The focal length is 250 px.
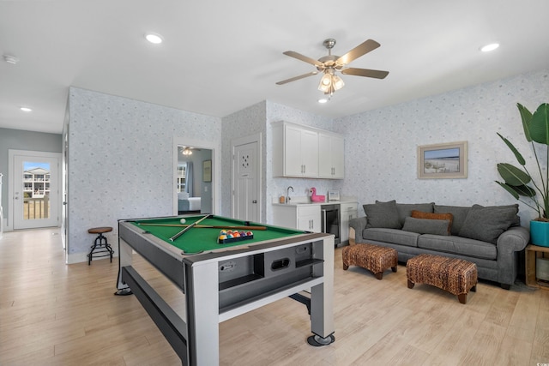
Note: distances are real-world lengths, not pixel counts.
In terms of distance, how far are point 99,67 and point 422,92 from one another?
4641 millimetres

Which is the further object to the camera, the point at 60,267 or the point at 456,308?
the point at 60,267

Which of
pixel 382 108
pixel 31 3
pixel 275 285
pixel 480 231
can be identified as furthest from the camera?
pixel 382 108

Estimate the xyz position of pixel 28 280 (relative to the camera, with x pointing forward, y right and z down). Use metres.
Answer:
(3.12, -3.05, 1.21)

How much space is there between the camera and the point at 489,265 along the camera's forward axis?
2.88 metres

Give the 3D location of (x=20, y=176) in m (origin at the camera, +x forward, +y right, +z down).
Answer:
(6.63, -6.72, -0.18)

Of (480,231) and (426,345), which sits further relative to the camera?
(480,231)

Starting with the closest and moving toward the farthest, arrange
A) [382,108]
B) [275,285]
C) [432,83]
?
[275,285], [432,83], [382,108]

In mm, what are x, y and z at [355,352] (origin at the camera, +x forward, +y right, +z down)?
(1750, 565, 1184)

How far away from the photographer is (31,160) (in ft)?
22.3

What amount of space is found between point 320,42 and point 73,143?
3.84m

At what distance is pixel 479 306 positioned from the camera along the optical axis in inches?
95.3

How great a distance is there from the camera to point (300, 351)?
1.77m

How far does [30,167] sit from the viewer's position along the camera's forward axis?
679 centimetres

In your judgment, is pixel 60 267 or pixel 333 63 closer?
pixel 333 63

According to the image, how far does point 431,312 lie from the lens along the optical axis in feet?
7.59

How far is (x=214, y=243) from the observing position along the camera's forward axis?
1695 mm

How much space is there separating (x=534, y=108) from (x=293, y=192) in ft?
11.8

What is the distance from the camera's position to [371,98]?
4281 millimetres

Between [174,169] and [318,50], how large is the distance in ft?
11.1

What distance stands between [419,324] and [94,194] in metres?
4.61

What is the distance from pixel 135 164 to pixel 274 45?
3172 millimetres

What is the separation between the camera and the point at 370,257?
10.4 feet
